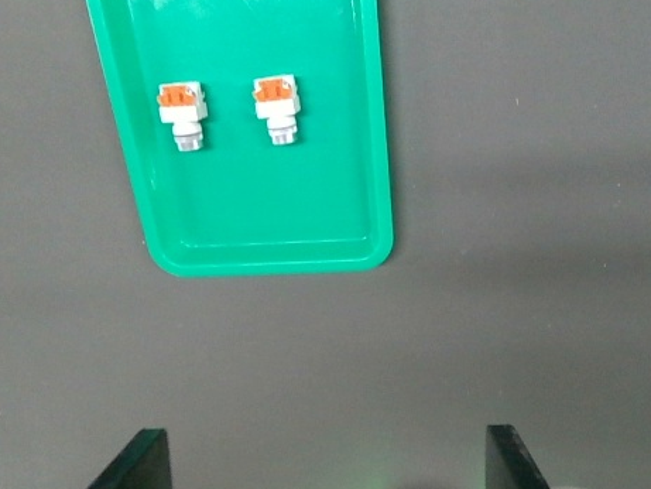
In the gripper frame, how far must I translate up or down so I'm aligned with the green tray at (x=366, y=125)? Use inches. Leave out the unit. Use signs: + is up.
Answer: 6.2
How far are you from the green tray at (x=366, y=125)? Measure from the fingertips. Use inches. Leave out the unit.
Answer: 16.4
